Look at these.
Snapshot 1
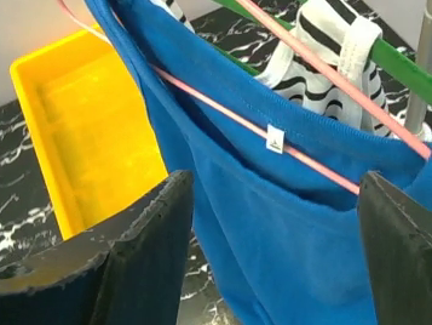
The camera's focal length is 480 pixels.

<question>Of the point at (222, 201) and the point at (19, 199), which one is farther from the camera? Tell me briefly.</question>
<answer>Looks like the point at (19, 199).</answer>
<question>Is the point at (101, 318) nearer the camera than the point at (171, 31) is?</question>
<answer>Yes</answer>
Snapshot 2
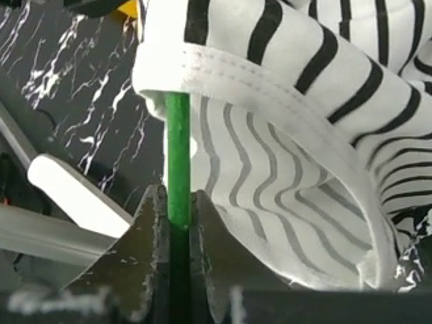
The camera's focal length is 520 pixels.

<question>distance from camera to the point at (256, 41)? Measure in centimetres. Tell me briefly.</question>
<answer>It's about 12.9 cm away.</answer>
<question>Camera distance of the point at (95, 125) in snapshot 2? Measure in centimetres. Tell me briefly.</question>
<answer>Its depth is about 48.6 cm.</answer>
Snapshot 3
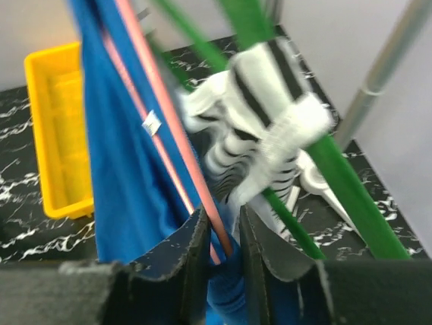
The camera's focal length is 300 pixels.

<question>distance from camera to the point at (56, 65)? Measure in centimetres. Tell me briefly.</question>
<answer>Maybe 65.1 cm.</answer>
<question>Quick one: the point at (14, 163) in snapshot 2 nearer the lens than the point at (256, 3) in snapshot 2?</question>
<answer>No</answer>
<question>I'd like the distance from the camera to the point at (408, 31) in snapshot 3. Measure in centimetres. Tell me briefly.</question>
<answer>Approximately 25.6 cm.</answer>
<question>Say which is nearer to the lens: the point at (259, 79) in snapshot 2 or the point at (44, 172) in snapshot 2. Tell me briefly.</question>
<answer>The point at (259, 79) in snapshot 2 sits closer.</answer>
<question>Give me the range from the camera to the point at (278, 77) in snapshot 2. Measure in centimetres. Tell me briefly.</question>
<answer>Its depth is about 14.0 cm.</answer>
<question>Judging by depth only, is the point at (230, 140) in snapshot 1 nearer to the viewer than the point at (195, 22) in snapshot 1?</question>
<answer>Yes</answer>
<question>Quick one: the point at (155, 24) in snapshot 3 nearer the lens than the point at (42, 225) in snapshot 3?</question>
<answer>No</answer>
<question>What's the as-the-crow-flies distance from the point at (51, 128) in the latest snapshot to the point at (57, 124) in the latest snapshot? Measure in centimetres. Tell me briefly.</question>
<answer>The distance is about 2.2 cm.</answer>
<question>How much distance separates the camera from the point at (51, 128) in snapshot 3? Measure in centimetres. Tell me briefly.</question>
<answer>58.9 cm.</answer>
